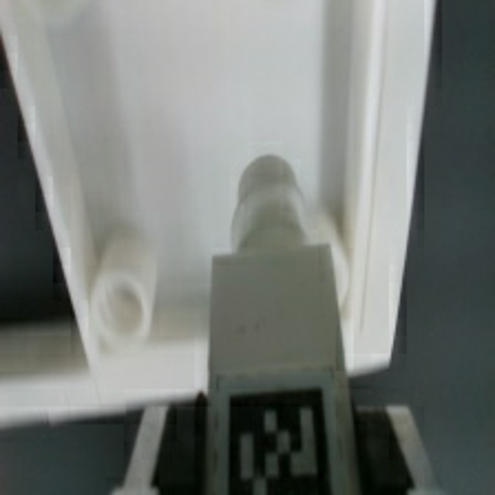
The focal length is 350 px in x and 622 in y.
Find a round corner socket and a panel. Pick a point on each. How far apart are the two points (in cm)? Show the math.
Round corner socket: at (120, 310), depth ≈ 21.0 cm
Panel: at (133, 133), depth ≈ 19.5 cm
Difference across the image ≈ 5.8 cm
Depth difference = 21.0 − 19.5 = 1.5 cm
Distance = √(difference across the image² + depth difference²) = √(5.8² + 1.5²) = 6.0 cm
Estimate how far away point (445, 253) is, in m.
0.237
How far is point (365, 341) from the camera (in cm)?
21.8
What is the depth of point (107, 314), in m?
0.206
